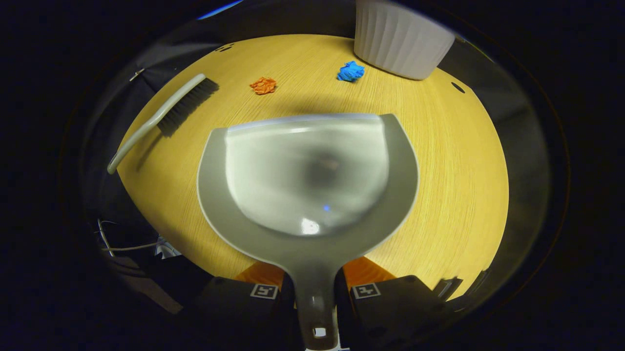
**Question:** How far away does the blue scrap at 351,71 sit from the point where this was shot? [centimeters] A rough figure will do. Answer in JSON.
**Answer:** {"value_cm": 17}

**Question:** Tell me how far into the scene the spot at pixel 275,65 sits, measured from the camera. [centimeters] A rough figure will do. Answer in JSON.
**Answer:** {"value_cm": 22}

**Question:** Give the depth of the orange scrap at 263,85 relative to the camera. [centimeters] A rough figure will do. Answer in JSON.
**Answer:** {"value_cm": 18}

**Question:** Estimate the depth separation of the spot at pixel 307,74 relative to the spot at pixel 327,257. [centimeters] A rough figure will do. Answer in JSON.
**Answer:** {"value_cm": 9}

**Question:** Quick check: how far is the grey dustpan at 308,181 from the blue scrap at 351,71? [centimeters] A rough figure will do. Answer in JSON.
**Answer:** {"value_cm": 19}

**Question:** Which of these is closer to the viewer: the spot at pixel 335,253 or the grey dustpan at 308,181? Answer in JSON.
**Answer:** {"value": "spot at pixel 335,253"}

